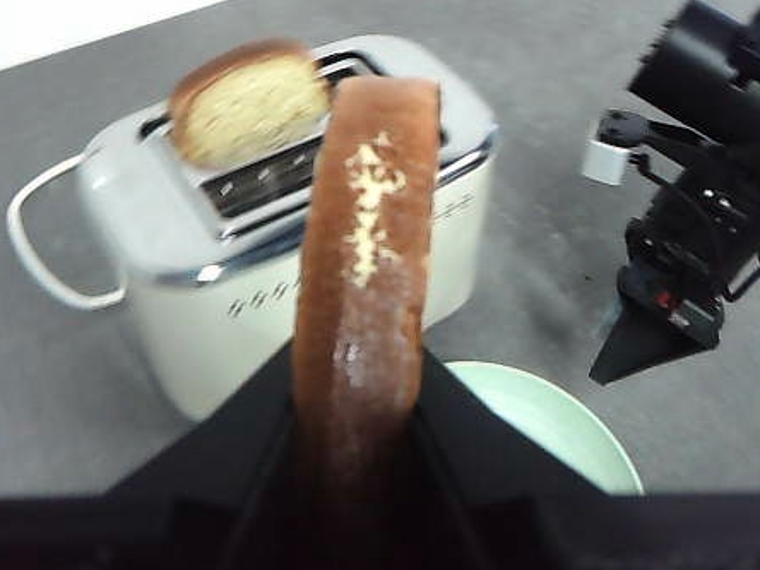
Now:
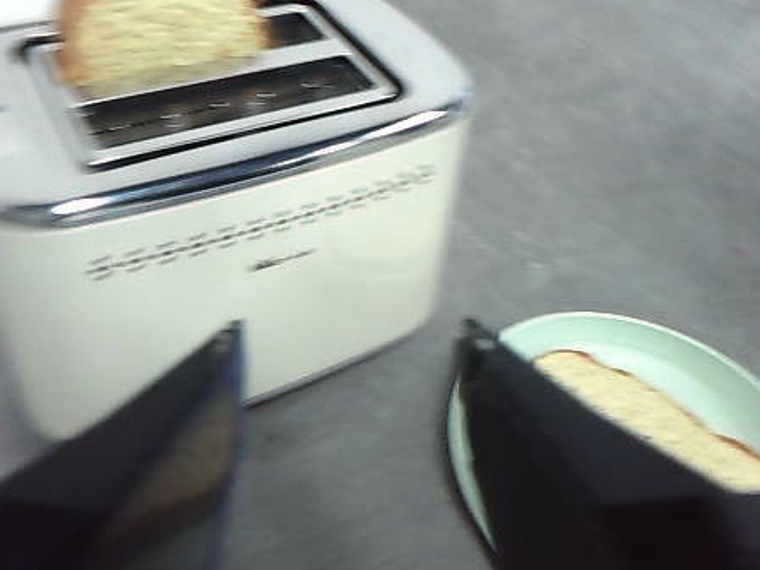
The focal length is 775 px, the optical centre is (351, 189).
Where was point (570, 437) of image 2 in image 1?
on the gripper
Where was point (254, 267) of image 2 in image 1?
hidden
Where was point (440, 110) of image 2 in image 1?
[474, 151]
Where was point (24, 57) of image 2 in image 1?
[148, 140]
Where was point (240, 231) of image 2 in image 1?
hidden
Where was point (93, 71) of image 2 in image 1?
[202, 148]
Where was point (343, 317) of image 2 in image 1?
hidden
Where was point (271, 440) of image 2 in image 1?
hidden
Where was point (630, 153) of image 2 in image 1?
hidden
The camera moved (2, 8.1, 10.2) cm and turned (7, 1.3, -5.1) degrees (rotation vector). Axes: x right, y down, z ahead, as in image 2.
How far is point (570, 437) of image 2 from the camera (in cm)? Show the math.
Same point in image 1: it moves with the camera, so can't triangulate
Depth ≈ 9.0 cm
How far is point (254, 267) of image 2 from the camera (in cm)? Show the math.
Same point in image 1: hidden, so can't triangulate
Depth ≈ 36.4 cm
